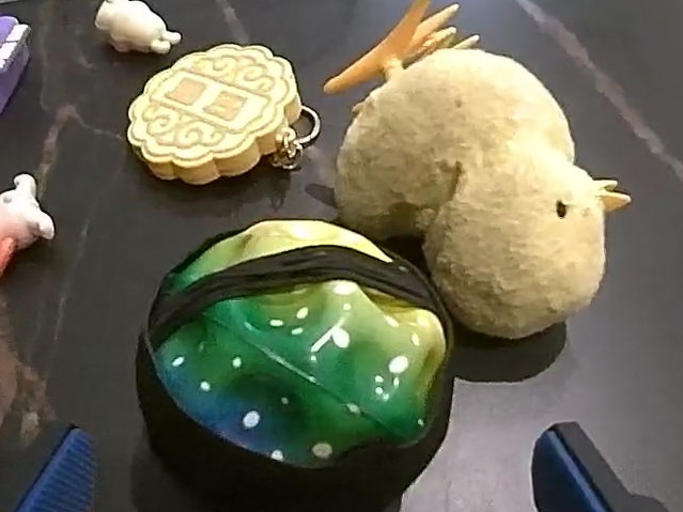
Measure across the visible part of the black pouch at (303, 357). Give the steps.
True size ≈ 5.4 cm
Opposite edges: (233, 505), (361, 236)
Apparent size = √((361 - 233)² + (505 - 236)²) = 298 px
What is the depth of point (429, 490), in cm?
14.4
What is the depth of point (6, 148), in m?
0.217
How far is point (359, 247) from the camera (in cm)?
12.1
